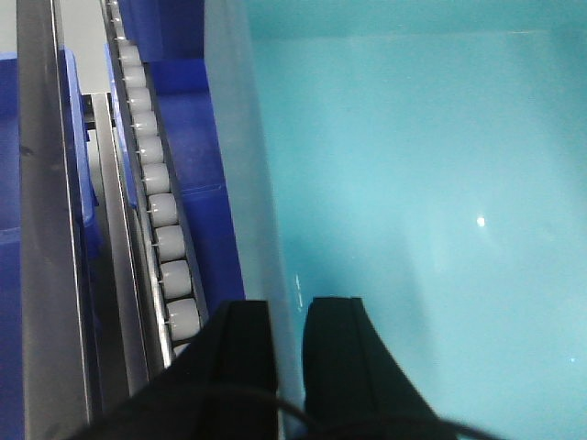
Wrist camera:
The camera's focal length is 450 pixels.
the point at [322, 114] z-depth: 224 millimeters
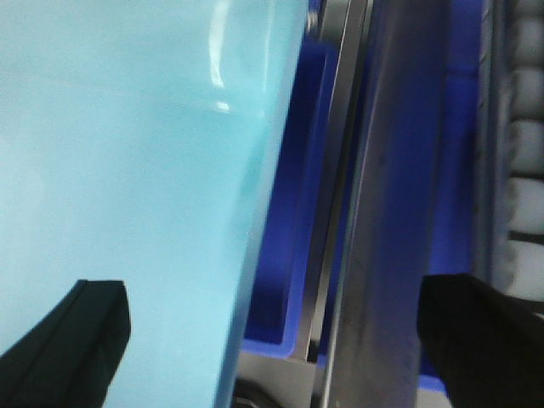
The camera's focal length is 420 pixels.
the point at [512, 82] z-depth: 269 millimeters
